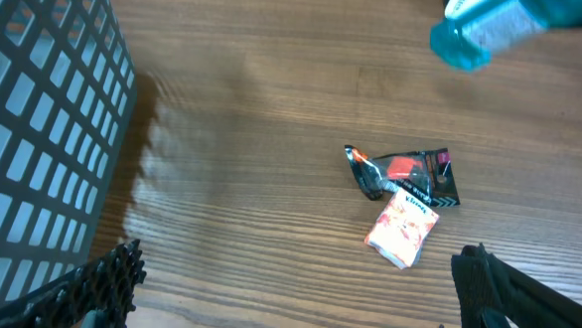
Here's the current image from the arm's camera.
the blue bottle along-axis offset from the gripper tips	25.3 centimeters
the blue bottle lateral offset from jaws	22.6 centimeters to the right
